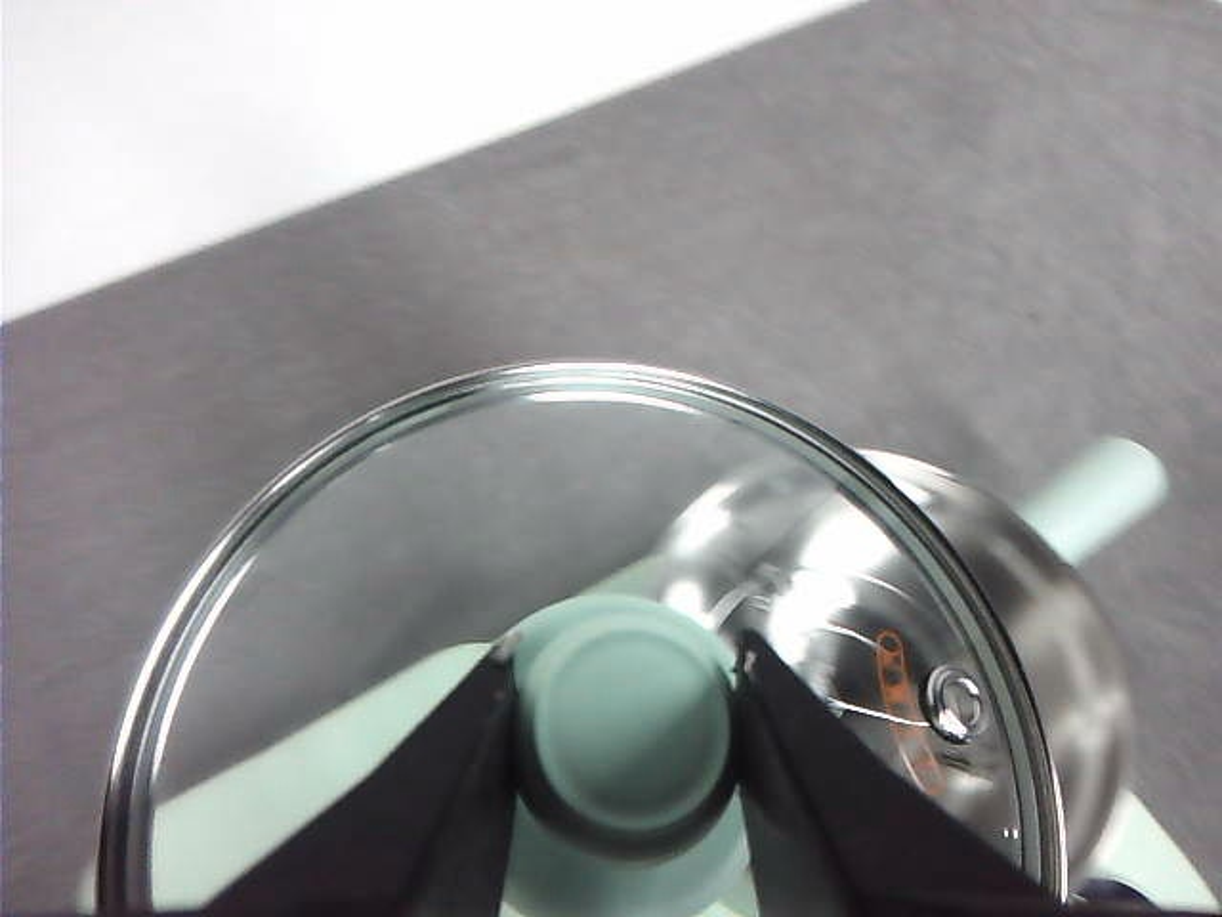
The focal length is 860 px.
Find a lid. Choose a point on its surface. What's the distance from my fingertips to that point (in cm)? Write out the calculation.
Where the fingertips would meet: at (632, 667), depth ≈ 12.3 cm
Lid: at (375, 631), depth ≈ 39.7 cm
Ahead = object depth - fingertip depth = 39.7 - 12.3 = 27.4 cm
Right of the fingertips ≈ -11.5 cm
Down from the fingertips ≈ 4.9 cm
Total distance = sqrt(ahead^2 + right^2 + down^2) = sqrt(27.4^2 + (-11.5)^2 + 4.9^2) = 30.1 cm
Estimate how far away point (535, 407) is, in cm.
17.9
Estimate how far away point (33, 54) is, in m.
0.378
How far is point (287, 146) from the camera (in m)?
0.490
